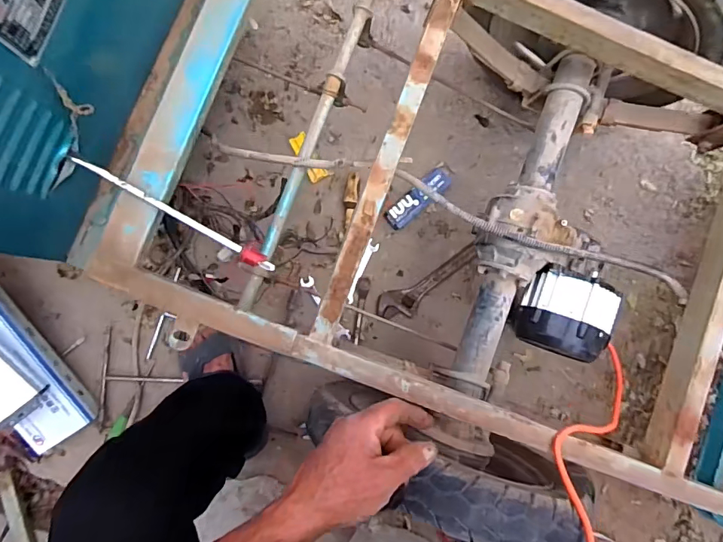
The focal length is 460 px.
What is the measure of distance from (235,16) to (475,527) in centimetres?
68.0

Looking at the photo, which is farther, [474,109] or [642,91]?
[474,109]

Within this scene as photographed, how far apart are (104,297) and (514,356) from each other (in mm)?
818

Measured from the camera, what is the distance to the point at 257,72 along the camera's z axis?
95.4cm

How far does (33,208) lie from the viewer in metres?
0.519

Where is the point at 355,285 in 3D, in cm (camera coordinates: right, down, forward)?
(-1.1, 3.0, 93.1)

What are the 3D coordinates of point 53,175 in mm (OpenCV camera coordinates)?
(-353, -110, 525)

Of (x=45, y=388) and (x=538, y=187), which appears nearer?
(x=538, y=187)

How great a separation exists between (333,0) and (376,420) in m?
0.898

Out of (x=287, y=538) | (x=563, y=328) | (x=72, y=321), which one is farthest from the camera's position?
(x=72, y=321)

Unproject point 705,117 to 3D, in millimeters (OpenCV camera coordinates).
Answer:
(552, -247, 737)

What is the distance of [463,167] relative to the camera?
962 mm

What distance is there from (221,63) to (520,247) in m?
0.487

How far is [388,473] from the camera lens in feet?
1.207

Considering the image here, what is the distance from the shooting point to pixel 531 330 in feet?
2.333

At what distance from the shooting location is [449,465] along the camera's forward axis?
0.525 metres

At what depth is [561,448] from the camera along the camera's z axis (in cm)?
58.5

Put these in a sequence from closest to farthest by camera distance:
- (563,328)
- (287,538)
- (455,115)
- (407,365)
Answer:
(287,538) < (563,328) < (407,365) < (455,115)

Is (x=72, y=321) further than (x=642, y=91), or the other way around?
(x=72, y=321)

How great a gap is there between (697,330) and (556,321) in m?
0.180

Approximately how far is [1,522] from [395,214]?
0.931m

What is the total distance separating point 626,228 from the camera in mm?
989

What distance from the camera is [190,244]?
0.900 meters
